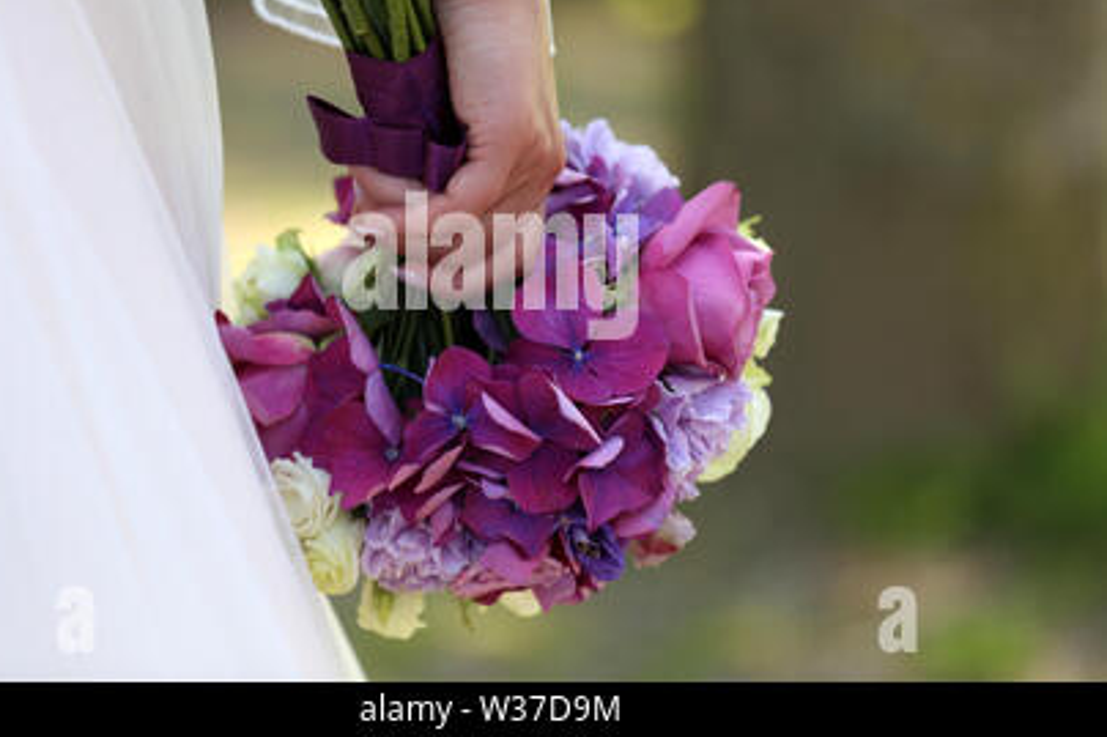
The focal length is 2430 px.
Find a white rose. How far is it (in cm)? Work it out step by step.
Position in the image: (743, 434)
Edges: (716, 480), (763, 371)
Span in the image = sqrt((763 - 716)^2 + (480 - 371)^2) = 119 px
True span ≈ 5.2 cm
Depth = focal length * true span / span in the image = 2430 * 5.2 / 119 = 106.2 cm
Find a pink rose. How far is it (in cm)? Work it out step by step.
Position in the image: (708, 283)
Edges: (702, 193), (713, 373)
Span in the image = sqrt((713 - 702)^2 + (373 - 193)^2) = 180 px
True span ≈ 7.6 cm
Depth = focal length * true span / span in the image = 2430 * 7.6 / 180 = 102.6 cm
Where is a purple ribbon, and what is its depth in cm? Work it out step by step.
Position in the image: (395, 119)
Edges: (308, 102), (464, 132)
Span in the image = sqrt((464 - 308)^2 + (132 - 102)^2) = 159 px
True span ≈ 6.4 cm
Depth = focal length * true span / span in the image = 2430 * 6.4 / 159 = 97.8 cm
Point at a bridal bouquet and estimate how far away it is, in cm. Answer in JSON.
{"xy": [497, 368], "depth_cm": 100.2}
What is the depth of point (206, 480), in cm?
89.5
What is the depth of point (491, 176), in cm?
97.2
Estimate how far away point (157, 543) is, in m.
0.873
